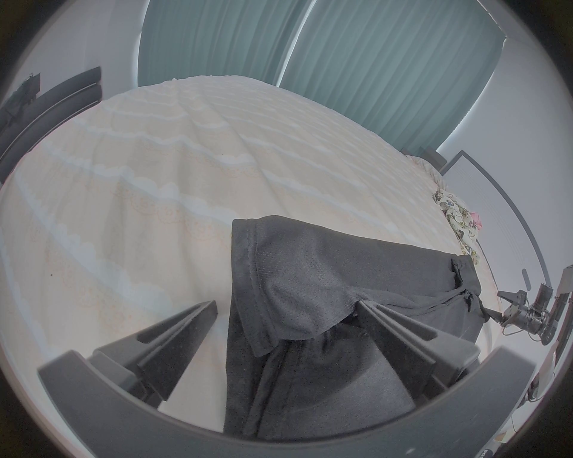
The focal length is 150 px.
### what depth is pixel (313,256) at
~0.108 meters.

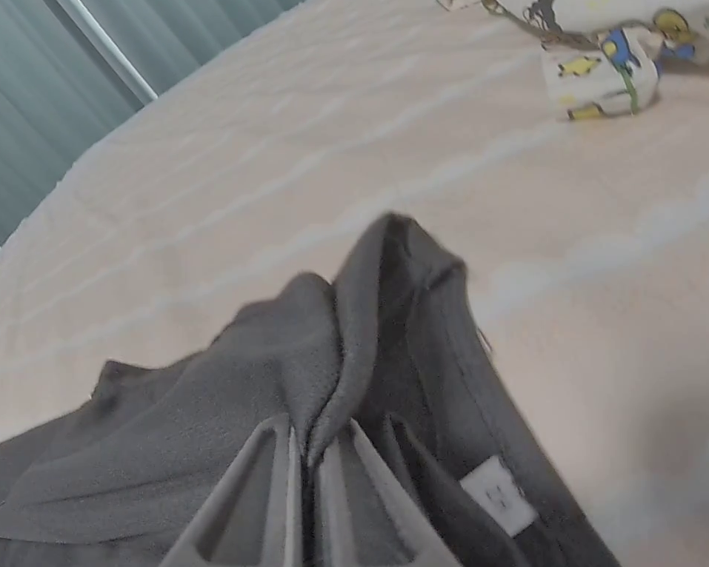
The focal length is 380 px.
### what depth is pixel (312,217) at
~0.215 meters.

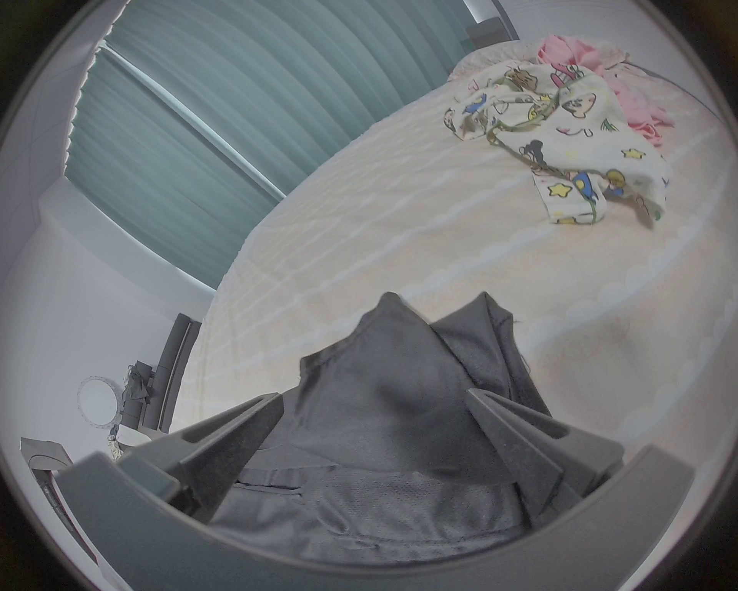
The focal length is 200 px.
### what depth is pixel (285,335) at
~0.277 meters.

